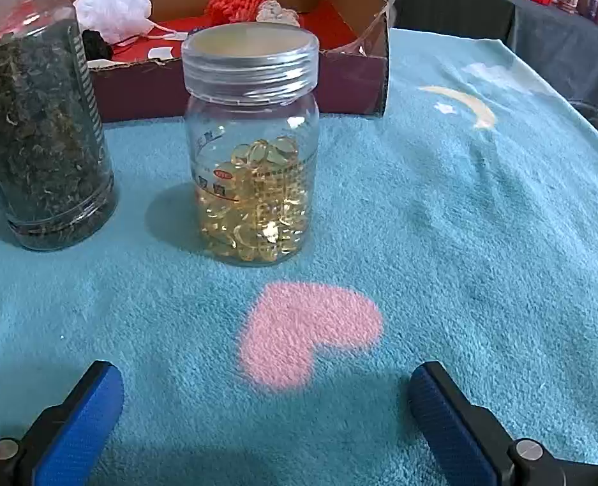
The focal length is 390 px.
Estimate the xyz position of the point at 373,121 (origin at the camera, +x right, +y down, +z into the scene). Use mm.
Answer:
(45, -73, 227)

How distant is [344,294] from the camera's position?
0.137m

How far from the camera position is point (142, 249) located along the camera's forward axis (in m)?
0.149

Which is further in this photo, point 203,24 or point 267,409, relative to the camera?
point 203,24

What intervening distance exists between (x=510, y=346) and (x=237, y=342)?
0.096m

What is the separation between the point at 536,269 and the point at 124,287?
0.168m

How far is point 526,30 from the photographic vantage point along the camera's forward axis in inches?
22.78

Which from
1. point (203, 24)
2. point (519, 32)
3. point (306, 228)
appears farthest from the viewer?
point (519, 32)

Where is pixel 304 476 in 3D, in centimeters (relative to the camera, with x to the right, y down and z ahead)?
(0.3, 6.3, 9.3)

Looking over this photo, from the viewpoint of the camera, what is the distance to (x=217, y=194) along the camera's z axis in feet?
0.420

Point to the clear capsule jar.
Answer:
(249,152)

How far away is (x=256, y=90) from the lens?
3.93 inches

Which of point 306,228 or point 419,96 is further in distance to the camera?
point 419,96

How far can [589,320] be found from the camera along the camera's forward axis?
0.129m

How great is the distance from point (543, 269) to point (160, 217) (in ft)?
0.553

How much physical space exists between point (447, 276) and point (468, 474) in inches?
3.33

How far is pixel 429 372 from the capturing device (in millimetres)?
102

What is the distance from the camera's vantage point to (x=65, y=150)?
12.6 cm
